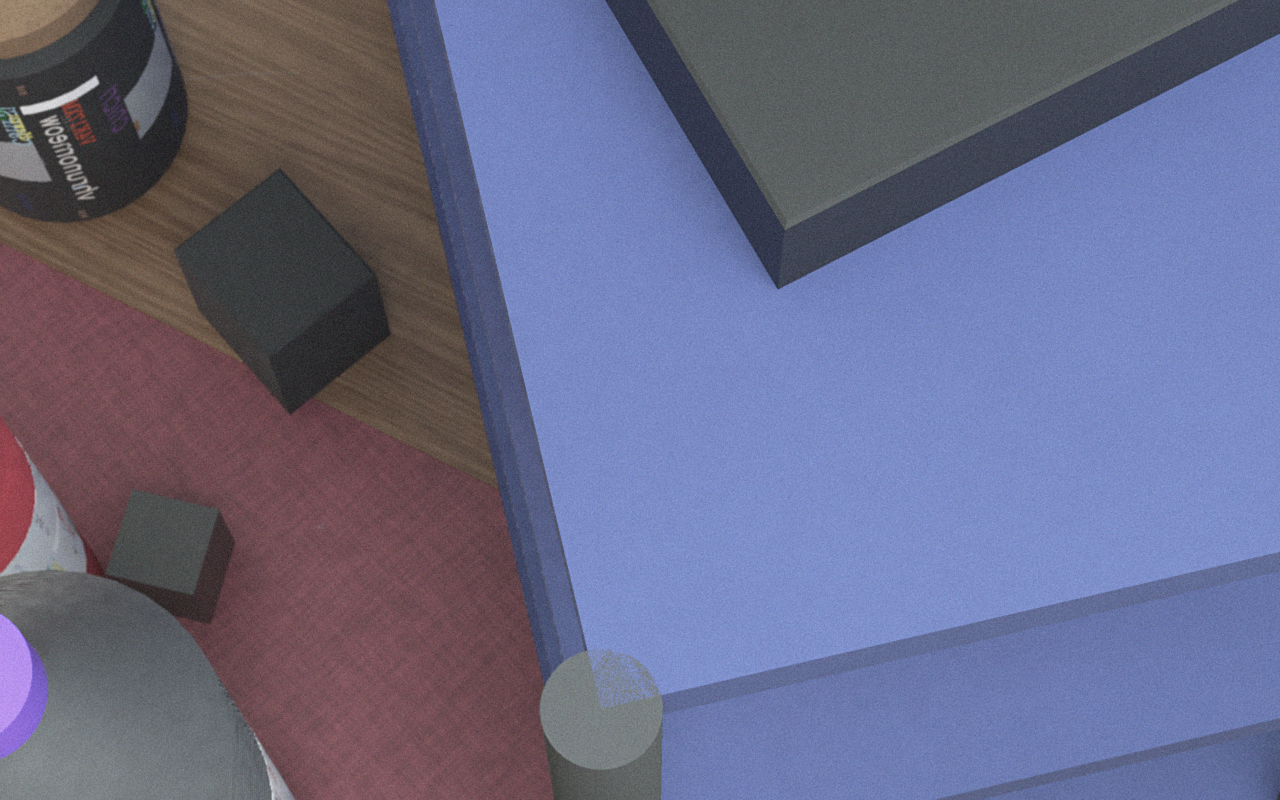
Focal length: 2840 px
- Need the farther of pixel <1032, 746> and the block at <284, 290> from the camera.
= block at <284, 290>
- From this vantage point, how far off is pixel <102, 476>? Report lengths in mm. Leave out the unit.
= 913
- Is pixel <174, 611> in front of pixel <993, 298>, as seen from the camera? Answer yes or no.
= no
